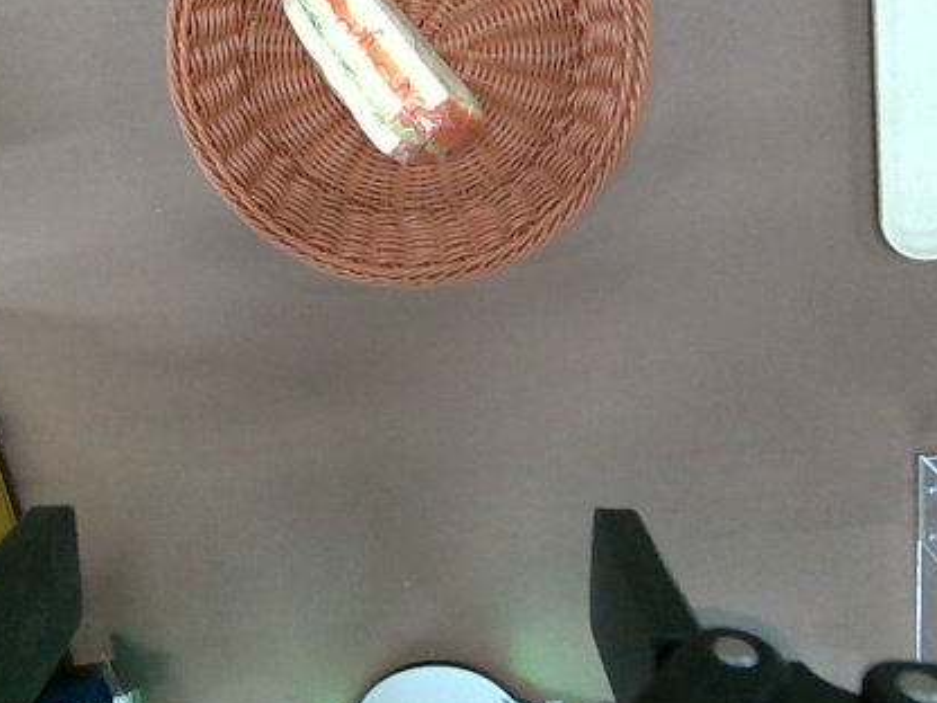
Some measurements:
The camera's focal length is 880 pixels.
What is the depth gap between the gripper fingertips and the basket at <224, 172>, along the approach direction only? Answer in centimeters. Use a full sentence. Looking down the gripper's axis, the fingertips are behind the basket at <224, 172> by 40.0 centimeters.
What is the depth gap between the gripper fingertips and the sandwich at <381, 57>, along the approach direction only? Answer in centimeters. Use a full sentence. Looking down the gripper's axis, the fingertips are behind the sandwich at <381, 57> by 33.8 centimeters.
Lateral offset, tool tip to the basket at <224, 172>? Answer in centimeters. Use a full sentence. The TCP must translate sideways to align with the basket at <224, 172>, by 10.1 centimeters to the left.
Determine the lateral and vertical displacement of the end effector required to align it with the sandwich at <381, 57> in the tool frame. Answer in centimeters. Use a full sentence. To point right at the sandwich at <381, 57>, I need to shift 0.0 centimeters to the right and 9.9 centimeters up.
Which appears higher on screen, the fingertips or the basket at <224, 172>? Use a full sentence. In the camera image, the basket at <224, 172> appears higher than the fingertips.
